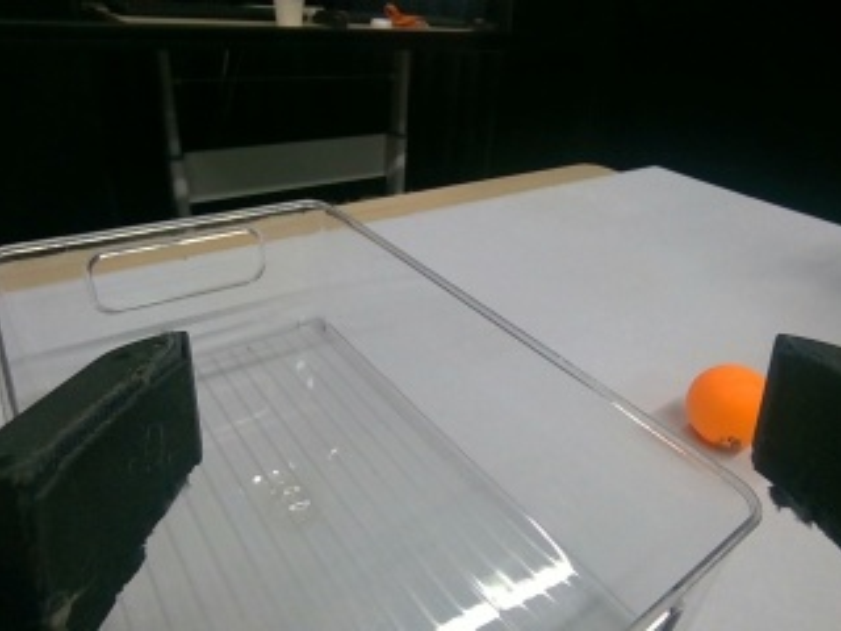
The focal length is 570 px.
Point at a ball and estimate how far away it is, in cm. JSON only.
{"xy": [726, 403], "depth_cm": 26.9}
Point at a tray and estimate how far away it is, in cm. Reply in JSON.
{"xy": [395, 435], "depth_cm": 27.7}
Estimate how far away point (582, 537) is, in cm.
22.5
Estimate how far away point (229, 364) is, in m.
0.314
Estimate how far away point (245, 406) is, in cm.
28.6
